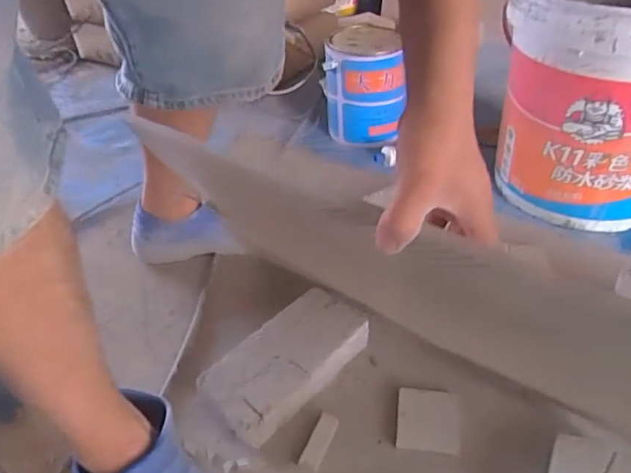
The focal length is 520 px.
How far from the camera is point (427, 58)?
0.35 metres

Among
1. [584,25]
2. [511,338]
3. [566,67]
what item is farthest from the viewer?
[566,67]

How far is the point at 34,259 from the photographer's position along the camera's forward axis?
368 mm

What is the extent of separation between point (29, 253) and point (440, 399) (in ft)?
1.45

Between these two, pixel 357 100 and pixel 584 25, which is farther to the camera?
pixel 357 100

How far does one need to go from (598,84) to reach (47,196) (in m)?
0.65

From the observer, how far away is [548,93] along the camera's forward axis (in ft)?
2.36

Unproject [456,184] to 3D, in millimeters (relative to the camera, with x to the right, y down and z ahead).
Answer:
(96, -36, 354)

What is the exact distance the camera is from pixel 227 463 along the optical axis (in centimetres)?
55.5

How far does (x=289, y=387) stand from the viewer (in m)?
0.57

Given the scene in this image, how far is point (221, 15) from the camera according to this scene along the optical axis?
49.3 centimetres

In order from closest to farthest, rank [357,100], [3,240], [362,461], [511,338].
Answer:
[3,240] → [511,338] → [362,461] → [357,100]

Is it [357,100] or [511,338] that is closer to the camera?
[511,338]

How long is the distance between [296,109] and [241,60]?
1.973 ft

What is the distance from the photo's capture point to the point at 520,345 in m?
0.48

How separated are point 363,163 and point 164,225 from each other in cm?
39.1

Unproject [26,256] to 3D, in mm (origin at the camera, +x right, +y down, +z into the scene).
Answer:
(-197, 13, 362)

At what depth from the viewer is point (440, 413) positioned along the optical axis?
1.904ft

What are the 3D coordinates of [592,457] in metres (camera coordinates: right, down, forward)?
(0.263, 0.209, 0.499)

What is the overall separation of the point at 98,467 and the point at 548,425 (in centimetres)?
43.6

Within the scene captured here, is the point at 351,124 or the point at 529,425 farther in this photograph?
the point at 351,124

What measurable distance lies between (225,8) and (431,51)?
9.23 inches

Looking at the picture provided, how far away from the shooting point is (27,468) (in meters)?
0.57
